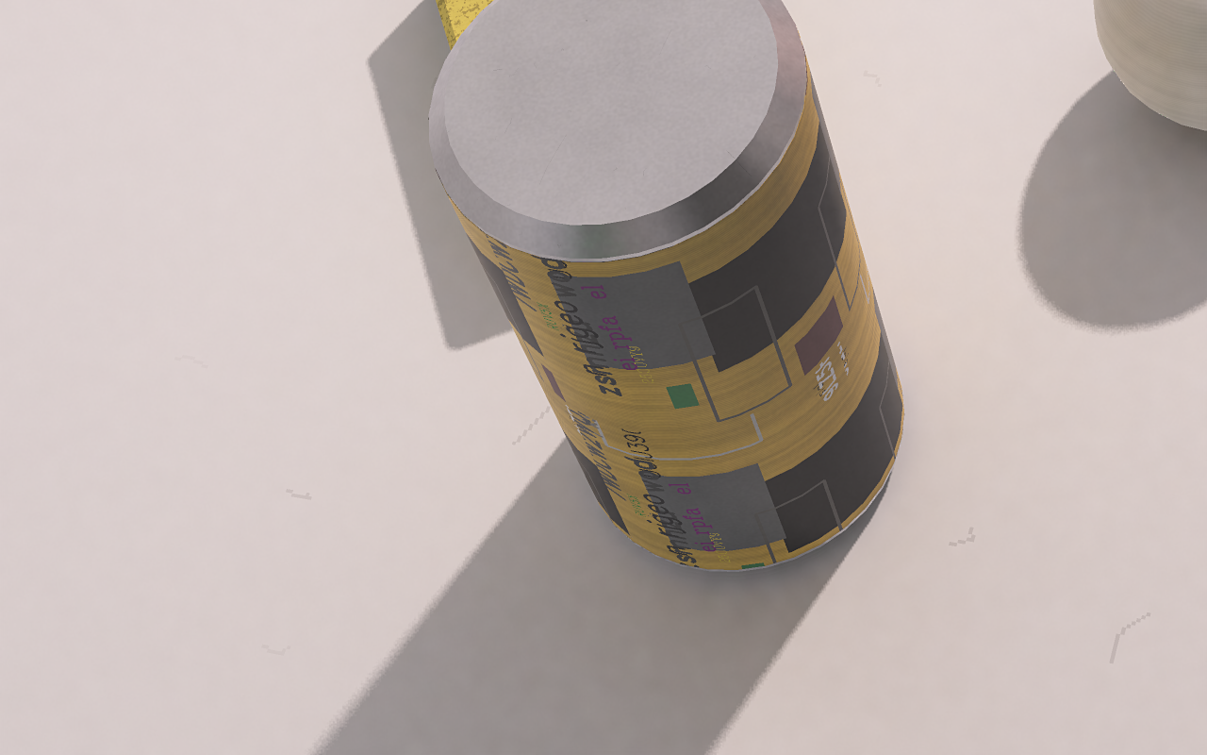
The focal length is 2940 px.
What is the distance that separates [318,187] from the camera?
65.7cm

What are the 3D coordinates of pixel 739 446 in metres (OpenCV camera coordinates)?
(0.025, 0.013, 0.538)

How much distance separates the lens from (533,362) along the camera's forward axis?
1.769ft

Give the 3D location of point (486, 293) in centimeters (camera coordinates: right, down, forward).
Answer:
(-2.5, -1.8, 63.1)

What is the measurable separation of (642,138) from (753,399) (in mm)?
61

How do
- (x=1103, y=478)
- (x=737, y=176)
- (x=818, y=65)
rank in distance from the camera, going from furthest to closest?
(x=818, y=65) → (x=1103, y=478) → (x=737, y=176)

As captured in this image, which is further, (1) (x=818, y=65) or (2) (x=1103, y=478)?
(1) (x=818, y=65)

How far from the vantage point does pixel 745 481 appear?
0.548 metres

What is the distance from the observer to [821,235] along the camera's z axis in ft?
1.679

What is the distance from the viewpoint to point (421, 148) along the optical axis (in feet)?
2.151

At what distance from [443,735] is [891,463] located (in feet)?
0.339

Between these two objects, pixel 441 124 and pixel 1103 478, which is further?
pixel 1103 478

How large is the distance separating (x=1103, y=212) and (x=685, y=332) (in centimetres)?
13.8

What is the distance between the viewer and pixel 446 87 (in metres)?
0.504

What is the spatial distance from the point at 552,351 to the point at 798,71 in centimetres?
6.9

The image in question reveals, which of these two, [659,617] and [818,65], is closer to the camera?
[659,617]

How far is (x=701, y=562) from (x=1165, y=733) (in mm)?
96

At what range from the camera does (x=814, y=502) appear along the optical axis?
1.847 feet

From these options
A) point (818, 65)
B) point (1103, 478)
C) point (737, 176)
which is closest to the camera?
point (737, 176)

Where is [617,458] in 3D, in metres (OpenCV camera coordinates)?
(0.003, 0.015, 0.548)

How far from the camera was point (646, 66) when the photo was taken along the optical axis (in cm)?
49.6

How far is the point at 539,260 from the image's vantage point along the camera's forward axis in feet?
1.603
